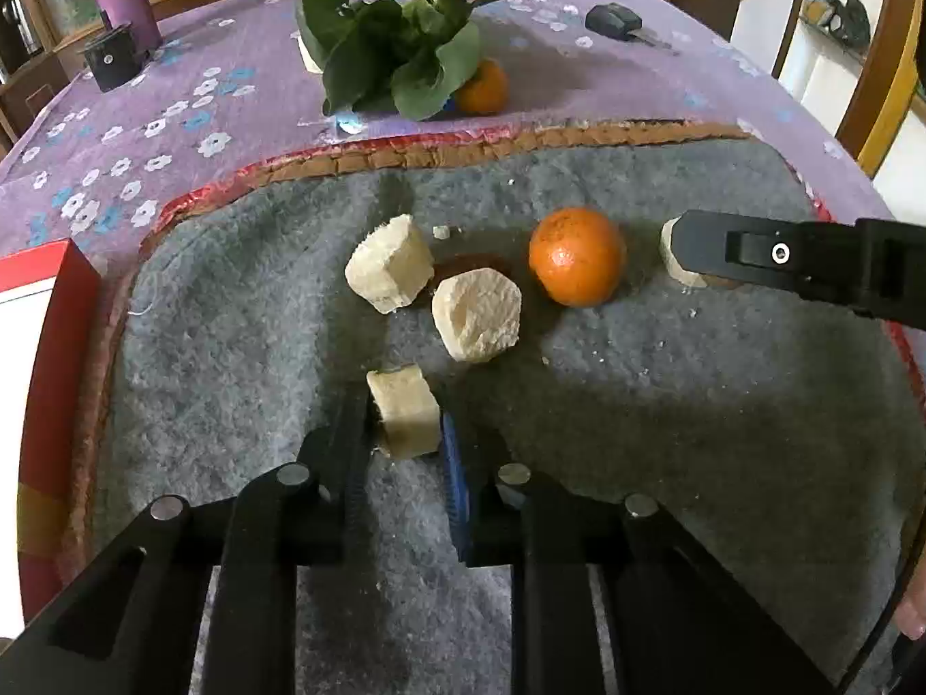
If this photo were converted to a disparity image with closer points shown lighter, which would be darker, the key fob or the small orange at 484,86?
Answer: the key fob
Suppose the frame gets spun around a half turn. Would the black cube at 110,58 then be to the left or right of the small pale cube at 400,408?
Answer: right
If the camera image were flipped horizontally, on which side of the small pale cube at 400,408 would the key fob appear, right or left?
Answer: left
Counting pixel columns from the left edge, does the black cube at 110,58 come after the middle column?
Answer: no
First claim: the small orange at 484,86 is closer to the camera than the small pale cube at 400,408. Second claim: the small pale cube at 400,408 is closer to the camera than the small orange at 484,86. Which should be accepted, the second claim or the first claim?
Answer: the second claim
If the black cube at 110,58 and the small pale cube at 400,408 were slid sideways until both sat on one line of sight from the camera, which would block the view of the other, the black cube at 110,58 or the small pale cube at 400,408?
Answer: the small pale cube
